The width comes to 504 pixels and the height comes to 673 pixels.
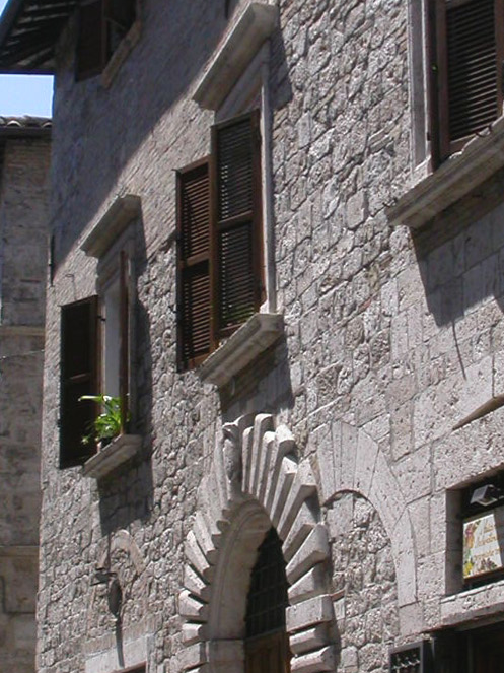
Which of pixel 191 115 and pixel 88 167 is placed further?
pixel 88 167

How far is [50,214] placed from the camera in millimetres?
21690

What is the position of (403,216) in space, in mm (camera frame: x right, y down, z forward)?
(796, -630, 11065)

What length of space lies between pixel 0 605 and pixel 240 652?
12.0 metres

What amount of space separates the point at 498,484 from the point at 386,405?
1468 millimetres

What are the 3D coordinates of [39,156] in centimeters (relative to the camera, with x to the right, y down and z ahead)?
(-267, -225, 2630)

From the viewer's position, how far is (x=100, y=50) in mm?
19260

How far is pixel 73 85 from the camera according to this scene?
20.8m

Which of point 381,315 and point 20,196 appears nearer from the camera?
point 381,315

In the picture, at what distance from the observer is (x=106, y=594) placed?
18.1 metres

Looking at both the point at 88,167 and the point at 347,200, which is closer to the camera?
the point at 347,200

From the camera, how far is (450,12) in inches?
418

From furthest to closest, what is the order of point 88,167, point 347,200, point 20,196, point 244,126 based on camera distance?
point 20,196, point 88,167, point 244,126, point 347,200

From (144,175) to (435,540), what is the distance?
740 centimetres

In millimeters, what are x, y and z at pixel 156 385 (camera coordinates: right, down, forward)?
(-750, 381, 16600)

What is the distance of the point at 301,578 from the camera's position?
41.3 feet

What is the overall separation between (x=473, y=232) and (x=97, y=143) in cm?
951

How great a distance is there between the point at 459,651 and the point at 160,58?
25.9 ft

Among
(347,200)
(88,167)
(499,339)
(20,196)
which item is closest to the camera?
(499,339)

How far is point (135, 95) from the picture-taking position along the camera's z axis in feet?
59.0

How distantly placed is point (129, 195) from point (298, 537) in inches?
214

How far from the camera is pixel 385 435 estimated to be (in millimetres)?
11423

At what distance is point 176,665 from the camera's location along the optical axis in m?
15.5
